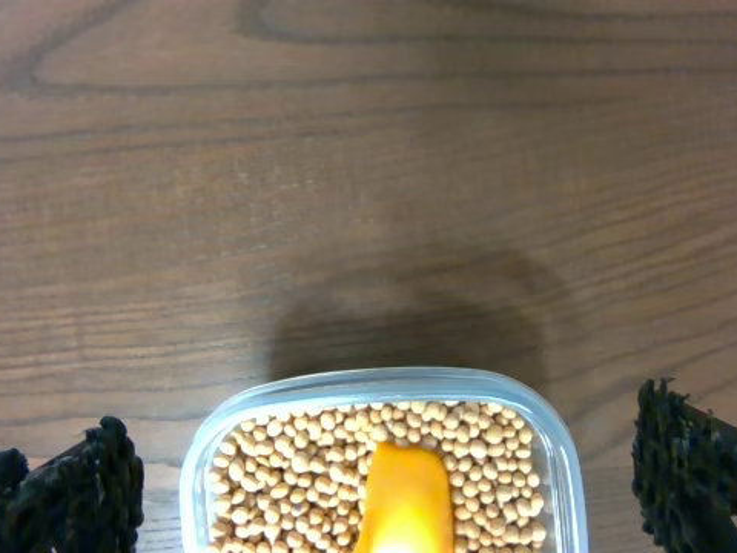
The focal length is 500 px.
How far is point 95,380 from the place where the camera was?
27.8 centimetres

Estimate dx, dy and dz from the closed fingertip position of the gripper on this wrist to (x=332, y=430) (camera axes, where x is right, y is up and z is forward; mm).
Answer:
(-15, -32, 119)

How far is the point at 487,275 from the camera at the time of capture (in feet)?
0.86

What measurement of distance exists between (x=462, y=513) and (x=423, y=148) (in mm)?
176

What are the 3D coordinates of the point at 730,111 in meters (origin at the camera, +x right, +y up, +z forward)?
(0.186, 0.085, 0.253)

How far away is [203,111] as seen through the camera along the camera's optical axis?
269 millimetres

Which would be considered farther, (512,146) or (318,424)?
(512,146)

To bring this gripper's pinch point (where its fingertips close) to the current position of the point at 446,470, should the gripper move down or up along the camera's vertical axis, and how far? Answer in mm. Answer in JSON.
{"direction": "down", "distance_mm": 48}

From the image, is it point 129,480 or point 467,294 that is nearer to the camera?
point 129,480

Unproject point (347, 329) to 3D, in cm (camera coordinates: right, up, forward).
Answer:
(-1.1, -2.8, 26.9)

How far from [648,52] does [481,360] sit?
0.18 m

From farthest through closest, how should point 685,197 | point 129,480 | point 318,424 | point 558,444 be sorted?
point 685,197, point 318,424, point 558,444, point 129,480

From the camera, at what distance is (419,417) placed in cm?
20.9

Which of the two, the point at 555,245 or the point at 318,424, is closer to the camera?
the point at 318,424

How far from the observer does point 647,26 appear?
253 millimetres

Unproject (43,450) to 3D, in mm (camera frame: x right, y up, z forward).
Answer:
(-184, -99, 281)

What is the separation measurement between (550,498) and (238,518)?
13.0cm

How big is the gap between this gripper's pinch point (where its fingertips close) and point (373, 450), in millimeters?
125

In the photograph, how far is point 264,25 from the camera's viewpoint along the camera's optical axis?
26.5 cm

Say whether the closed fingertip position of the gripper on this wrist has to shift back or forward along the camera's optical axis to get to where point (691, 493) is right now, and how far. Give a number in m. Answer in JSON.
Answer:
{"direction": "back", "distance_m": 0.025}

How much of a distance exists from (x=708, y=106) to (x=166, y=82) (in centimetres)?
28.6

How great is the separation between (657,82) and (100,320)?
32.4cm

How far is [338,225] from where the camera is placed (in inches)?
10.51

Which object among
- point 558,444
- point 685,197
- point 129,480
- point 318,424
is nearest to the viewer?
point 129,480

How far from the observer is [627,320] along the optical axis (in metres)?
0.26

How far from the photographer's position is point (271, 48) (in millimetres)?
265

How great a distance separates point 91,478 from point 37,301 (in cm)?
24.1
